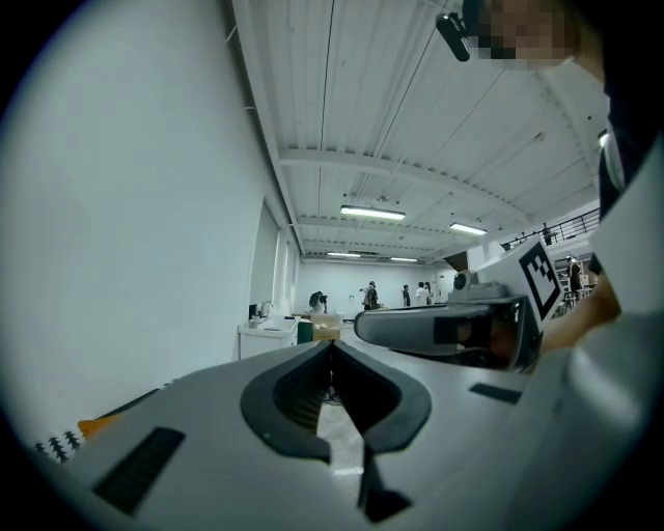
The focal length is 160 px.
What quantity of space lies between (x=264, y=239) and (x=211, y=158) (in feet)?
5.668

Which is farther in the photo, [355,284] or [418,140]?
[355,284]

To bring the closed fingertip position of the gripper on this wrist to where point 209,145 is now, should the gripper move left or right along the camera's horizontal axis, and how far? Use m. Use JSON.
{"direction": "left", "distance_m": 0.797}

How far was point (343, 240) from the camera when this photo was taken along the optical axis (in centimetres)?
453.0

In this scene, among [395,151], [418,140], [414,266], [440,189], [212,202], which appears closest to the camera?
[212,202]

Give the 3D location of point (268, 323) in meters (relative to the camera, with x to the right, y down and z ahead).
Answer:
(-0.750, 0.726, 1.782)

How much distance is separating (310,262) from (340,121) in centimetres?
399.8

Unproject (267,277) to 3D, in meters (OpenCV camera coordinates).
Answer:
(-1.132, 0.245, 2.732)

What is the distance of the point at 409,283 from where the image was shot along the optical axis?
5082 millimetres

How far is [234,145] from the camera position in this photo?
101.3 centimetres

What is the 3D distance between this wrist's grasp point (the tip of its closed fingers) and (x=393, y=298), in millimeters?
5448

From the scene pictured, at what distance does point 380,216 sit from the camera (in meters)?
2.630

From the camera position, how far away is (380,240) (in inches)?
172.73

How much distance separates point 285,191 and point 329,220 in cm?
145.4

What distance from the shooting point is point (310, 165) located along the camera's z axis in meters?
1.760

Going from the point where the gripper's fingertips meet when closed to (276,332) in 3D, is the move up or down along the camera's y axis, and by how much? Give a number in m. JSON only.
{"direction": "down", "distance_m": 0.580}

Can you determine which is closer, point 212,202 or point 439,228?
point 212,202

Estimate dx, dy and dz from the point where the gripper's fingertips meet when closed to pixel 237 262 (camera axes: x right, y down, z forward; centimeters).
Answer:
(-85.8, -6.3, 121.2)

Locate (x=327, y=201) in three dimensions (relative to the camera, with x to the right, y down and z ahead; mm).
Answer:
(-40, -1206, 2900)

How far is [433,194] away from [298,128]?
237.2 centimetres

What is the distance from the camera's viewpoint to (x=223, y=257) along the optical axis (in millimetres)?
1106

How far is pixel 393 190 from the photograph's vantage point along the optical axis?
7.837 feet

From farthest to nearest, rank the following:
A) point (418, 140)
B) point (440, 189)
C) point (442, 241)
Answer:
point (442, 241), point (440, 189), point (418, 140)

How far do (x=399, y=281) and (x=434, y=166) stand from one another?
157.27 inches

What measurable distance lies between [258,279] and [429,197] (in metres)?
3.245

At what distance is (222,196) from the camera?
1.007 metres

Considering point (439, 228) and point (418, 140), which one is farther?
point (439, 228)
